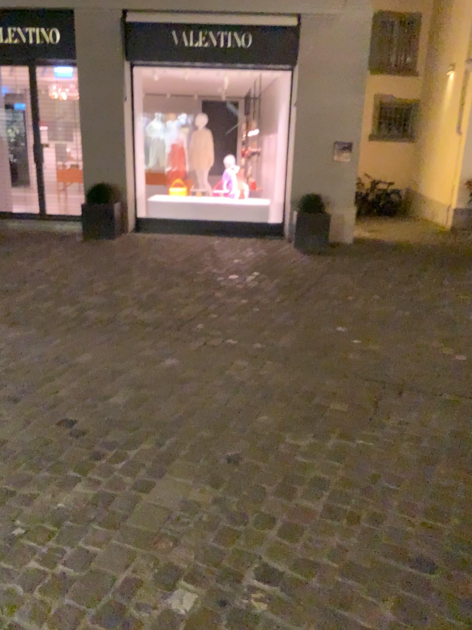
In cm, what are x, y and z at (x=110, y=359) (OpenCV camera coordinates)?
(-83, 34, 350)

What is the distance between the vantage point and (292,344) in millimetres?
3912

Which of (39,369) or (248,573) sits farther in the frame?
(39,369)

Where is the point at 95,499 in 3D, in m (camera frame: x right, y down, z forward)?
(-0.55, 0.76, 2.10)

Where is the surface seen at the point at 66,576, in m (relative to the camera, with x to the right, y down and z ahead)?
(-0.55, 0.88, 1.73)

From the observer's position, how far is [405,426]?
109 inches

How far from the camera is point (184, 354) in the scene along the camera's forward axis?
12.0ft

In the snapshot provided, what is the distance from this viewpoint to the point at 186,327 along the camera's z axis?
422 cm

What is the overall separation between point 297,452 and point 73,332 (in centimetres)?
223

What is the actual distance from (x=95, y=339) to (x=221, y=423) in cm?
153

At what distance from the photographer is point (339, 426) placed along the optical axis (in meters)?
2.74

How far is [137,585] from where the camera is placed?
170cm

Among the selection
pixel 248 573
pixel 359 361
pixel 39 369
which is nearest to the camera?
pixel 248 573

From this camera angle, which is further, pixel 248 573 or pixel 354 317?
pixel 354 317

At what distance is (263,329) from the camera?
4211mm

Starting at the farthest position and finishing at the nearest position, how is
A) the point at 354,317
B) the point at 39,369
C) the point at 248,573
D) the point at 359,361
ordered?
the point at 354,317 > the point at 359,361 > the point at 39,369 > the point at 248,573

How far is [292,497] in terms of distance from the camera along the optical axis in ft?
7.01

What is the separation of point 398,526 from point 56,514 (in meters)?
1.30

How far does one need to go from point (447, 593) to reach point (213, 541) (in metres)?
0.79

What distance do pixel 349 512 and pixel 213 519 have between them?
20.8 inches

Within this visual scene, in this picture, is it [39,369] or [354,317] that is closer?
[39,369]

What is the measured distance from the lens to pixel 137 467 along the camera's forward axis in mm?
2307

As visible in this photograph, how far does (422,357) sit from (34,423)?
2.58m
